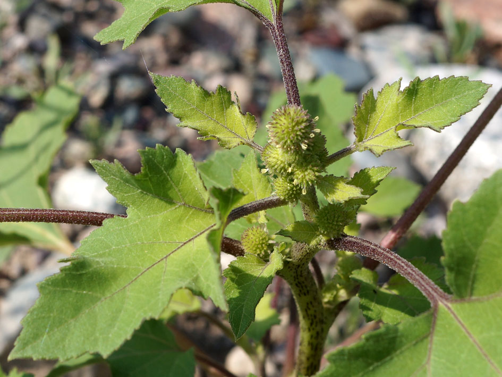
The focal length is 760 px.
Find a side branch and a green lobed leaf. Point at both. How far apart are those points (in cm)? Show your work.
Side branch: pixel (393, 264), depth ≈ 27.2 cm
Green lobed leaf: pixel (129, 261), depth ≈ 27.0 cm
Gap in the image plane ≈ 9.5 cm
Depth gap = 27.2 - 27.0 = 0.2 cm
Total distance = √(gap in the image plane² + depth gap²) = √(9.5² + 0.2²) = 9.5 cm
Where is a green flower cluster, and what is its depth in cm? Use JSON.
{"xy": [294, 152], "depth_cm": 27.4}
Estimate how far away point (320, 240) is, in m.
0.28
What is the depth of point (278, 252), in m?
0.29
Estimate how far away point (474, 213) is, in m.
0.26
